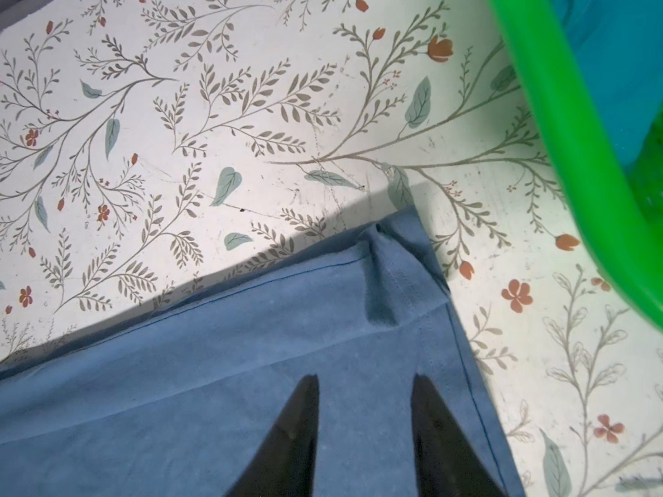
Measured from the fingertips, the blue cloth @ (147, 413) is 23.2 centimetres away.
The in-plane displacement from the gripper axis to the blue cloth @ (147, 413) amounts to 16.4 centimetres to the left and 14.0 centimetres down.
